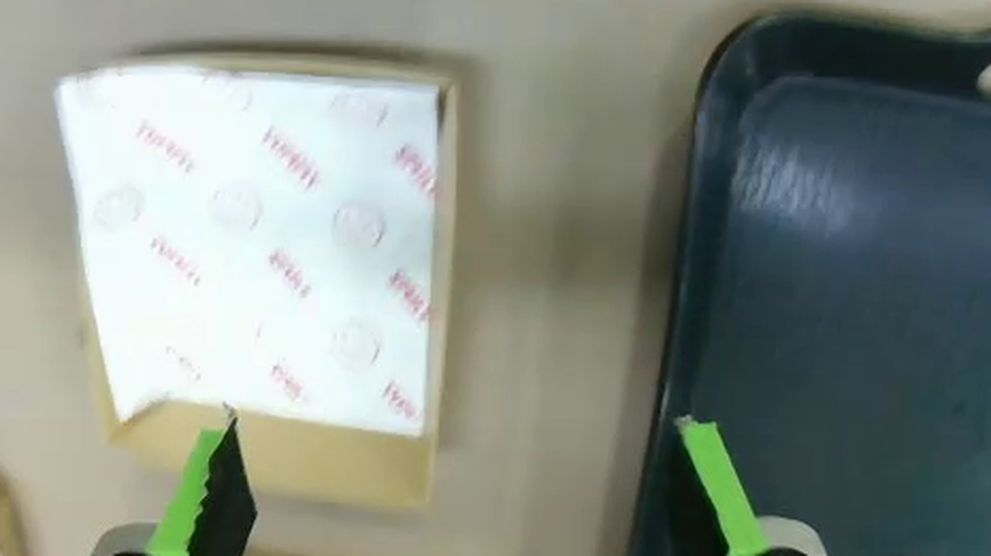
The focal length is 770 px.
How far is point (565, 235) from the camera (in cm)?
25.7
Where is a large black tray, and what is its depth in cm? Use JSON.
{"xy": [908, 339], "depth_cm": 24.0}
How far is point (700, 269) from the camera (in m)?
0.24
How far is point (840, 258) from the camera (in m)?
0.24
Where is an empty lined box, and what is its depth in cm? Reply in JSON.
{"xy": [267, 248], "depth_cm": 27.5}
